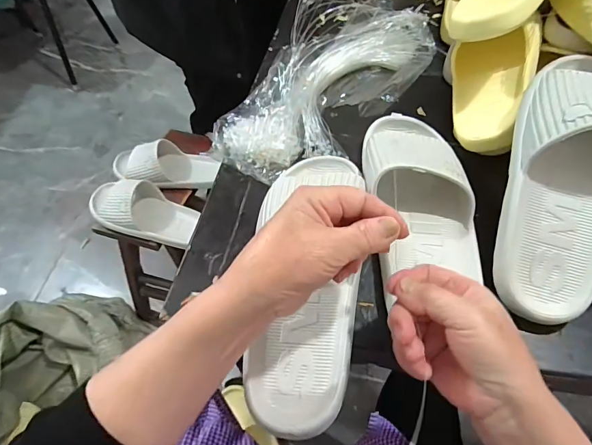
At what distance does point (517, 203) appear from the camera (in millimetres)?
337

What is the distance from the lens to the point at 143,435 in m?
0.259

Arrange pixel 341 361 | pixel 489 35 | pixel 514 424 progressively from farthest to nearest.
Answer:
pixel 489 35 > pixel 341 361 > pixel 514 424

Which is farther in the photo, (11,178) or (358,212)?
(11,178)

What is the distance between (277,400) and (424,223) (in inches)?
8.35

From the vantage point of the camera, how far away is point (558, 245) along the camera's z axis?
33.3 centimetres

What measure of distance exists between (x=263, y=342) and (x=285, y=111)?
0.928 feet

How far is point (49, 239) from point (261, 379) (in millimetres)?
1547

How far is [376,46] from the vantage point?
55.3 cm

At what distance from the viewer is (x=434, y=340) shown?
278mm

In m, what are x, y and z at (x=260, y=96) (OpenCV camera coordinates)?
(-0.043, -0.161, 0.494)

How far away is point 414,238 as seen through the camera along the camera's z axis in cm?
37.7

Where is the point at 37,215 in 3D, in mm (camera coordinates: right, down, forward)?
(-1012, -31, 1621)

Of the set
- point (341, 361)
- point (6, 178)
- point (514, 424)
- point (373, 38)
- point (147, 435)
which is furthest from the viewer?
point (6, 178)

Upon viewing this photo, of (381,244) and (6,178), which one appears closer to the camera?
(381,244)

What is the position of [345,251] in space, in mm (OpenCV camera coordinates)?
(32, 18, 239)

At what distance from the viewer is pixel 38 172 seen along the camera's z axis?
6.025 ft

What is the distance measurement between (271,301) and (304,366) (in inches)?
4.39

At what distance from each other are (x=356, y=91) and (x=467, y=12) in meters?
0.180

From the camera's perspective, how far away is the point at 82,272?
1.490 meters

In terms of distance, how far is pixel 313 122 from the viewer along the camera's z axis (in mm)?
485

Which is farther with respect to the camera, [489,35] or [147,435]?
[489,35]

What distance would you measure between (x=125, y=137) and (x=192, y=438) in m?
1.681
